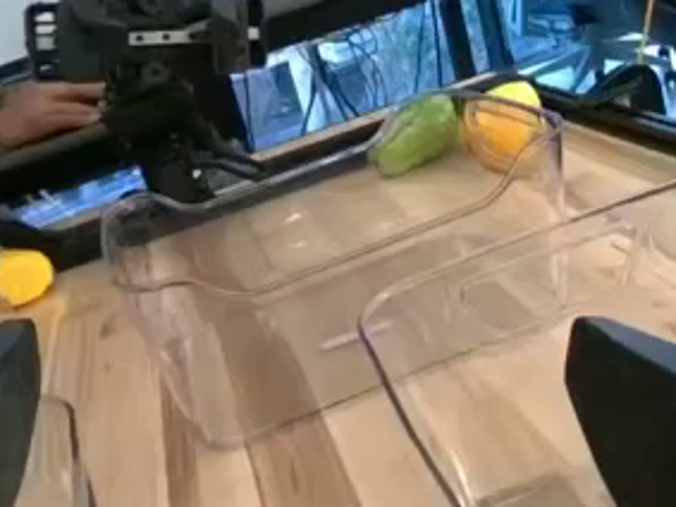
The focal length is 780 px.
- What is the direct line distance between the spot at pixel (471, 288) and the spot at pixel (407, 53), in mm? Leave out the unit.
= 2541
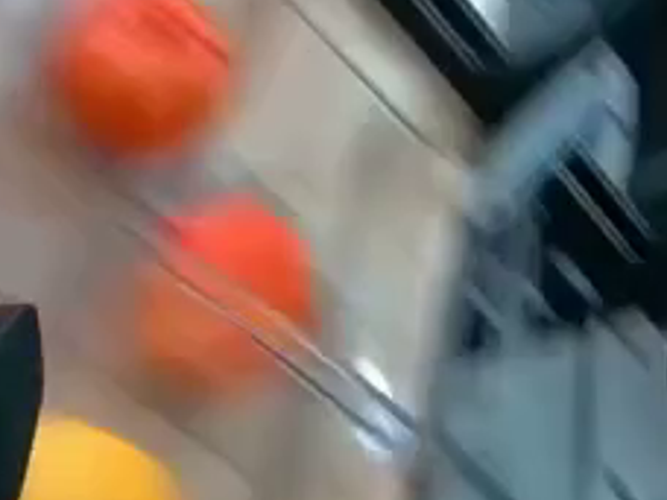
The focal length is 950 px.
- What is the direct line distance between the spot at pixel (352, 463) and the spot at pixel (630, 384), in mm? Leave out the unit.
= 2619
